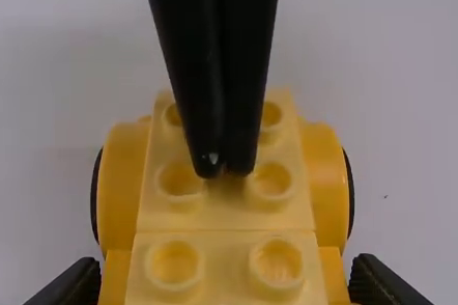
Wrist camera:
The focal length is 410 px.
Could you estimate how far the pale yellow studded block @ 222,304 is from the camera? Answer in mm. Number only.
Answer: 60
